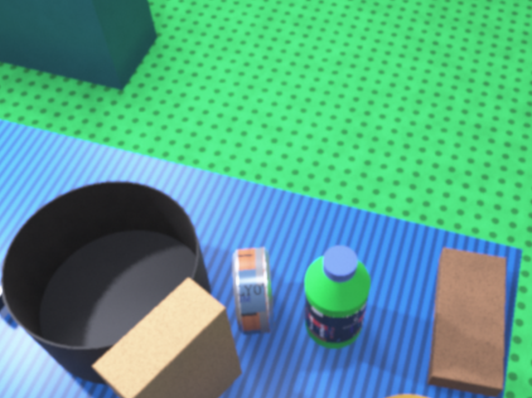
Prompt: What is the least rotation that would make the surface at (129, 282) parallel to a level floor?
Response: ~0 deg

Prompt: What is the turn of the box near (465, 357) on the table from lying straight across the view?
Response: ~77 deg

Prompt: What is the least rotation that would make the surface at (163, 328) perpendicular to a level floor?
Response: ~90 deg

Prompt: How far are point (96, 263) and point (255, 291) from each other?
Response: ~20.7 cm

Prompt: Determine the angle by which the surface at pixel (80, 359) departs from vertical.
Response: ~0 deg

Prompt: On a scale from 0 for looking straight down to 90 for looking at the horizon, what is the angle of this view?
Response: ~36 deg

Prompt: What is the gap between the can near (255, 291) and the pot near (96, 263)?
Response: ~3.0 cm

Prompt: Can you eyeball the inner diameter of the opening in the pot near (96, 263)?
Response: ~17.6 cm

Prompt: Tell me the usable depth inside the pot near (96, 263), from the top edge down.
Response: ~8.9 cm

